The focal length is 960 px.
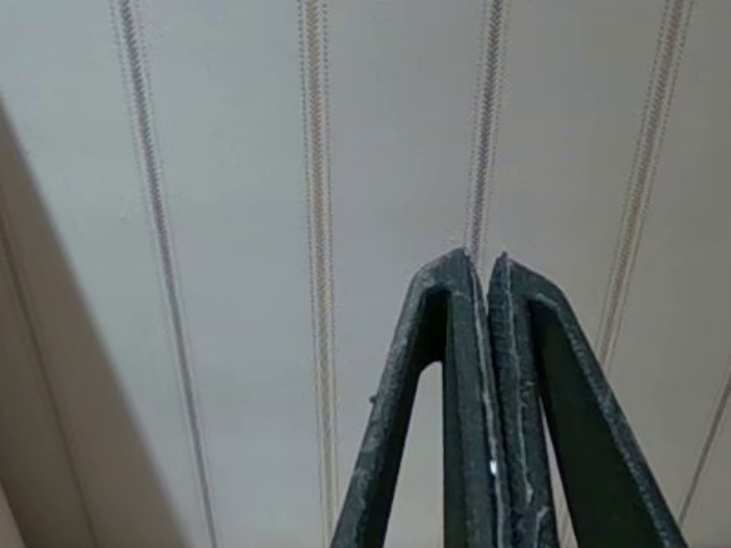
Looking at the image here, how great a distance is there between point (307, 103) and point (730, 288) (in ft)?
0.881

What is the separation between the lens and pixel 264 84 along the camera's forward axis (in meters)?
0.512

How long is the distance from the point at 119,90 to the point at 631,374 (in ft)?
1.168

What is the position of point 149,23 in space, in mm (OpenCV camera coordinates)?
(-109, -127, 498)

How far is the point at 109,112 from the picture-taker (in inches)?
21.00

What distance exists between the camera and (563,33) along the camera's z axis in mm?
473

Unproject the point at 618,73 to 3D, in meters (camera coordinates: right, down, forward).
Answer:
(0.129, -0.101, 0.483)

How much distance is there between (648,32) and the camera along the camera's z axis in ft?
1.534

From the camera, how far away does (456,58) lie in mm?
489

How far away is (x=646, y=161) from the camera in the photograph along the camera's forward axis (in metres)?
0.511

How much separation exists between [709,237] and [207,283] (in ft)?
0.993

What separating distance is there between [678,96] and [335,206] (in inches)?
7.73

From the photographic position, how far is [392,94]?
507mm

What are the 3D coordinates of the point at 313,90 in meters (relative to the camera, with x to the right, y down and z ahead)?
(-0.026, -0.096, 0.511)

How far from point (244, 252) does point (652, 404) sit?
0.285m

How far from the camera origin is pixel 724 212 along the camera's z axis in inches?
20.66

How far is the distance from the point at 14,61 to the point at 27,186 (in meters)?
0.081

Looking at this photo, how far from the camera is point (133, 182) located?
1.839ft
